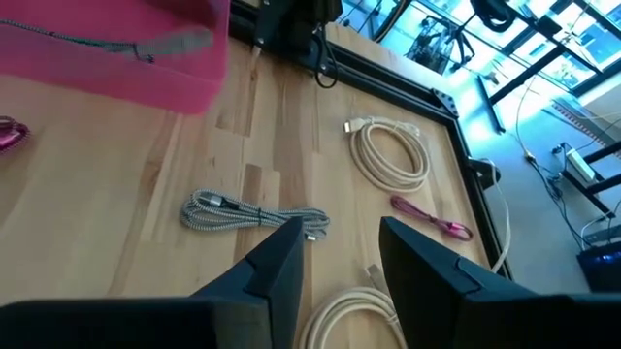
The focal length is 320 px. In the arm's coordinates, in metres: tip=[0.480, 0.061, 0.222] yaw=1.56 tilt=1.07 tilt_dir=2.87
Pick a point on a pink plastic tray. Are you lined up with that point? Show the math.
Pink plastic tray: at (176, 83)
Going straight down, the gripper lands at: (218, 337)
Offset right in the picture ≈ -0.098 m
Offset up in the picture ≈ 0.222 m
Picture right, in the arm's axes = (cos(yaw), sin(yaw)) = (cos(1.56), sin(1.56)) = (0.011, 1.000)
Picture up, in the arm's axes = (-sin(yaw), cos(yaw)) = (-1.000, 0.011)
Move = offset right × picture right + offset up × picture up = -0.098 × (0.011, 1.000) + 0.222 × (-1.000, 0.011) = (-0.223, -0.096) m
Target = tip + move = (0.480, 0.061) + (-0.223, -0.096) = (0.257, -0.035) m
Length of the move = √((-0.223)² + (-0.096)²) = 0.243 m
Lined up (within 0.02 m)? 0.243 ≥ 0.02, so no
